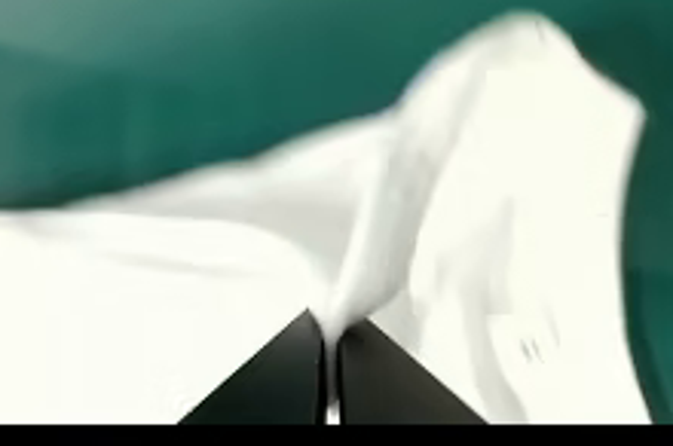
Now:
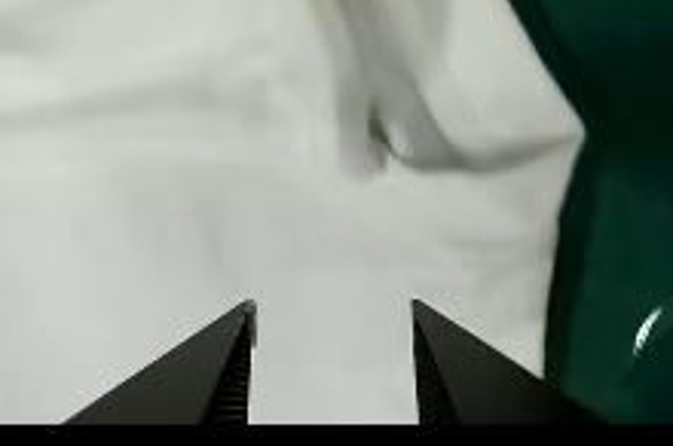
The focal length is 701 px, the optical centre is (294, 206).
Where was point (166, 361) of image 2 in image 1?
on the gripper
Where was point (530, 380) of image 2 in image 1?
on the gripper
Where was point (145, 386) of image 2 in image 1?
on the gripper
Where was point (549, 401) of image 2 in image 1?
on the gripper
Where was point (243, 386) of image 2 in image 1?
on the gripper
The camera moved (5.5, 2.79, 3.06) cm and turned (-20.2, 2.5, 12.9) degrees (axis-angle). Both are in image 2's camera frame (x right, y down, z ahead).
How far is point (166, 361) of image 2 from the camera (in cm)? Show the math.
Match in image 1: it moves with the camera, so can't triangulate
Depth ≈ 15.5 cm
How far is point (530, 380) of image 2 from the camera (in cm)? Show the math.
Match in image 1: it moves with the camera, so can't triangulate
Depth ≈ 14.1 cm
